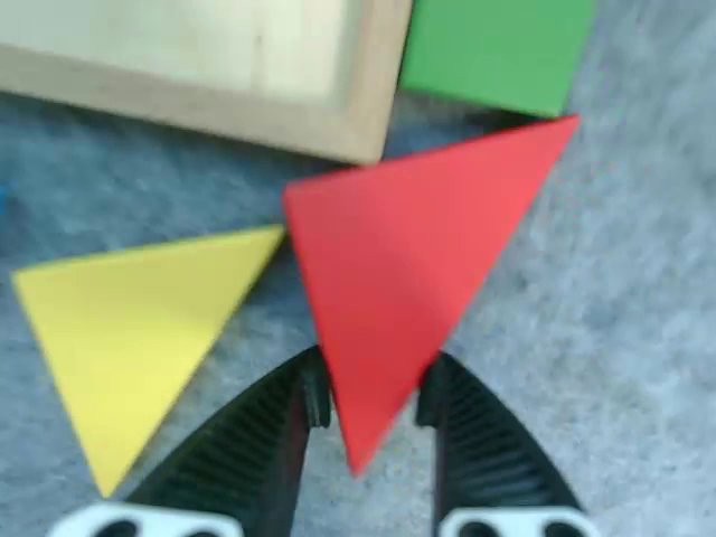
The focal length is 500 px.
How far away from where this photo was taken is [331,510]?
0.154 m

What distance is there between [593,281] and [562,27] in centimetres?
6.2

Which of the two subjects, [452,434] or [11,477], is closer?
[452,434]

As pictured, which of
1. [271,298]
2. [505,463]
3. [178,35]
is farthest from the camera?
[271,298]

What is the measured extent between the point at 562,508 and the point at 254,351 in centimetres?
8.7

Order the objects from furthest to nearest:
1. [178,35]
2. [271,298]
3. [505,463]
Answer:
[271,298] → [178,35] → [505,463]

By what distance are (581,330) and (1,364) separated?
0.526 ft

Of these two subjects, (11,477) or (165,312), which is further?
(11,477)

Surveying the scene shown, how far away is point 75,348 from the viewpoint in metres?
0.130

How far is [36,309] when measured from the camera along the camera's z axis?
0.127 metres

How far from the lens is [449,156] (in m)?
0.106

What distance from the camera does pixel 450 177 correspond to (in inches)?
4.25

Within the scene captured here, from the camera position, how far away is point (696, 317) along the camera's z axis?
13.1 cm

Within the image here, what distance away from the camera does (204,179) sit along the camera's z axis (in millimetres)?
123

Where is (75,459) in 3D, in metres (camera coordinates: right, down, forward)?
(-0.088, 0.057, 0.152)

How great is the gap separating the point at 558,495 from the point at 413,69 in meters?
0.083

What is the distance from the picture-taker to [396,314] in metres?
0.113

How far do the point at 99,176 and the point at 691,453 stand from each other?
6.95 inches

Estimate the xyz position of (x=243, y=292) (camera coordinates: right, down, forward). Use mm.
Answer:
(-31, 6, 125)

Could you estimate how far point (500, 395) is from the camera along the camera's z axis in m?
0.141

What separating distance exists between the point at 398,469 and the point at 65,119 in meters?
0.128

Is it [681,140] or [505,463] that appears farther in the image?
[681,140]

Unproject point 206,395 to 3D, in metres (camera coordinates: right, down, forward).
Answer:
(-0.046, 0.036, 0.144)
